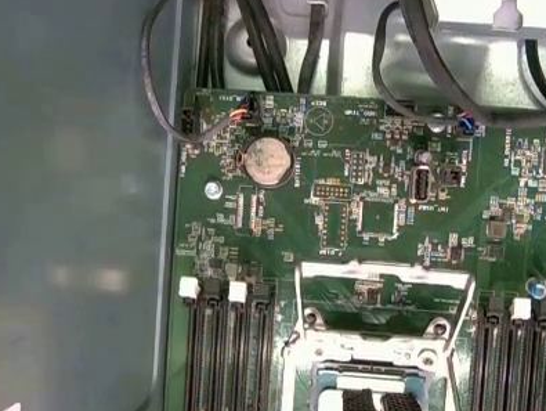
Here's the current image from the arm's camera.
(1) Tell me the distance from the viewpoint to the point at [398, 227]. In inches, please.
Solution: 9.1 in
(2) So how far away from us is the cpu cover @ [384, 267] in this picture? In inches, please.
Solution: 9.2 in
(3) Estimate how far from the lens the point at [467, 85] is. In inches, please.
Solution: 9.3 in
(4) If I'm looking through this camera, how far away is the green circuit board @ [354, 157]? In inches, please.
Solution: 9.2 in
